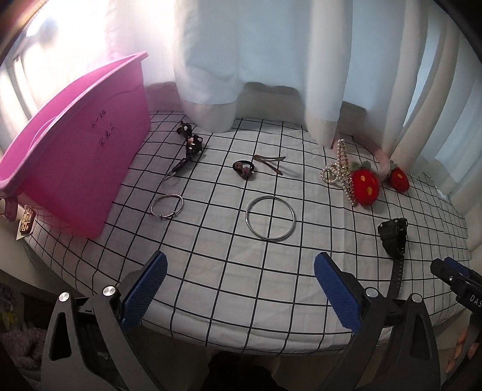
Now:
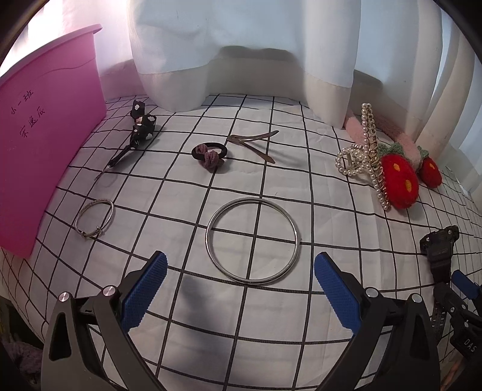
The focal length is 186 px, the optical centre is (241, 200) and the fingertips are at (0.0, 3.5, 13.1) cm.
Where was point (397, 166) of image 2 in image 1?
[363, 177]
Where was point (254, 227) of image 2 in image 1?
[270, 211]
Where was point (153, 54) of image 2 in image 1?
[198, 90]
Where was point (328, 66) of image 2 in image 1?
[321, 107]
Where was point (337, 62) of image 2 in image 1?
[328, 104]
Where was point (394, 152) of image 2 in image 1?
[363, 168]
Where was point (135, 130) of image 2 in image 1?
[189, 147]
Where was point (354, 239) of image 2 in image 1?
[328, 221]
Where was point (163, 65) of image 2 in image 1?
[206, 99]
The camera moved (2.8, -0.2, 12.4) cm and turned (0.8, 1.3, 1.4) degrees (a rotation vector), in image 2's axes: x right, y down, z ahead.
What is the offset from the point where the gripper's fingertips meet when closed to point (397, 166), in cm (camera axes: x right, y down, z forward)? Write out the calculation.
Match in image 1: (363, 177)
Lens distortion: too large to triangulate
Depth by eye ≈ 15.3 cm
Right of the camera ≈ 17.9 cm
Down from the camera ≈ -3.9 cm
Offset = (right, down, depth) - fingertips = (17.9, -3.9, 15.3) - (0.0, 3.5, 13.1) = (17.9, -7.4, 2.2) cm
Between the fingers? no
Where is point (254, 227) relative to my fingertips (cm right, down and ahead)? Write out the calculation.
Match in image 1: (270, 211)
Lens distortion: small
Without the rotation = (270, 211) rotated by (-0.8, -1.3, -1.4) degrees = (266, 213)
Parallax in y = 213 - 227 = -14 px
Pixels from centre = 213 - 200 = 13 px
Depth = (focal length * move down - pixels from centre * move ahead) / parallax = (186 * (-0.2) - 13 * 12.4) / (-14) = (-37.2 - 161.2) / (-14) = -198.4 / (-14) = 14.2 cm
Right of the camera = (x - centre x) * depth / focal length = (254 - 241) * 14.2 / 186 = 1.0 cm
Down from the camera = (y - centre y) * depth / focal length = (227 - 200) * 14.2 / 186 = 2.1 cm
Offset = (right, down, depth) - fingertips = (1.0, 2.1, 14.2) - (0.0, 3.5, 13.1) = (1.0, -1.4, 1.1) cm
Between the fingers? maybe
